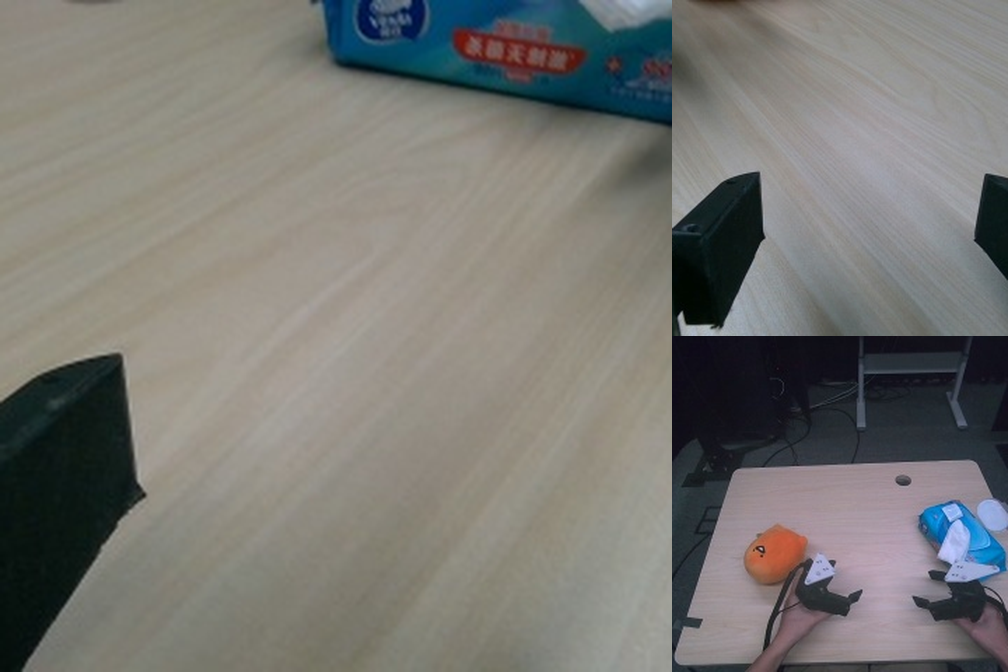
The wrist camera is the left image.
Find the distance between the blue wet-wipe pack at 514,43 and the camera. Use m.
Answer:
It's roughly 0.277 metres from the lens.
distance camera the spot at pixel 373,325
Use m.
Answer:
Maybe 0.194 metres.
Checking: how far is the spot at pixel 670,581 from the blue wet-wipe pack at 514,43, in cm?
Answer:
About 23.7 centimetres.
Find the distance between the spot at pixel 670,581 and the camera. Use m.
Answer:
Estimated at 0.139 metres.
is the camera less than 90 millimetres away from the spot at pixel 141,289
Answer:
nope
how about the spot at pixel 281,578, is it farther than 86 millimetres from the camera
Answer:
yep
